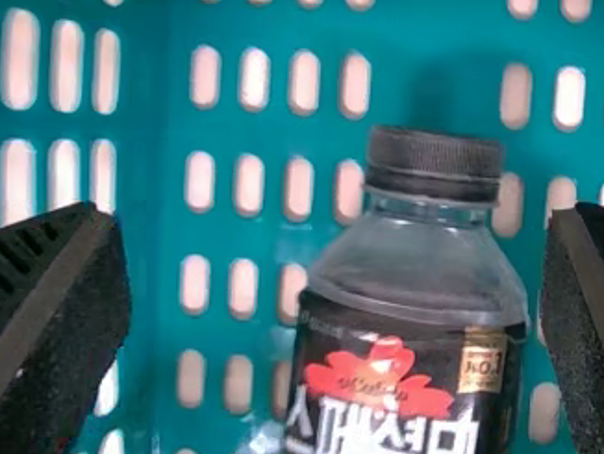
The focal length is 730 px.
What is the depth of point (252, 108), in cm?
25.6
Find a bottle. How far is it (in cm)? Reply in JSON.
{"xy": [414, 301], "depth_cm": 18.9}
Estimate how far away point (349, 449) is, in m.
0.189
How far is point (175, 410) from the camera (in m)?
0.265
